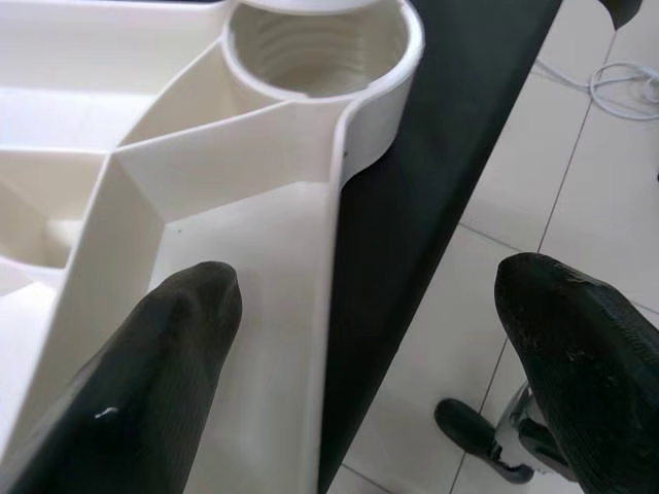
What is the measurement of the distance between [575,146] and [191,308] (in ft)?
3.713

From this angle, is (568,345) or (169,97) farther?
(169,97)

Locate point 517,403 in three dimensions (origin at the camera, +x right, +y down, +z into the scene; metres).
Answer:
(0.287, 0.244, 0.640)

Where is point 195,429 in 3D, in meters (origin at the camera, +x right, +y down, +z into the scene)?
(-0.024, 0.032, 0.073)

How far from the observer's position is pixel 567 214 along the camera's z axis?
0.920 metres

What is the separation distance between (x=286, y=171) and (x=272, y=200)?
0.011 m

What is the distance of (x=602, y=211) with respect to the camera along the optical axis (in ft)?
3.012

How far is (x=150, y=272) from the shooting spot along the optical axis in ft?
0.427

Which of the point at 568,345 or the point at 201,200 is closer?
the point at 568,345

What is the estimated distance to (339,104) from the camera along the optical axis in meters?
0.109

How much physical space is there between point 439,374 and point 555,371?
30.42 inches

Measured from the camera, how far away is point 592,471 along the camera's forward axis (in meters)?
0.064

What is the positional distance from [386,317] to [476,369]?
753 mm

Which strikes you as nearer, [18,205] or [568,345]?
[568,345]

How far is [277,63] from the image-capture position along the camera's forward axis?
0.492 feet

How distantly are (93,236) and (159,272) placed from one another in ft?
0.094

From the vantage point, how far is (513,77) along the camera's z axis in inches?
6.55

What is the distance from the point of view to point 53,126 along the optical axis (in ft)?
0.533

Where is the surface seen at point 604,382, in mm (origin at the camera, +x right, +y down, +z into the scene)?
(41, 21, 62)

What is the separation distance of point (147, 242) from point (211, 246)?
0.064 ft

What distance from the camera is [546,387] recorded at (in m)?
0.077

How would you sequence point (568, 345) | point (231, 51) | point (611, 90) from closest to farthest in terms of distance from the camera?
point (568, 345)
point (231, 51)
point (611, 90)

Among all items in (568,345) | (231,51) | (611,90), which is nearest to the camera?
(568,345)
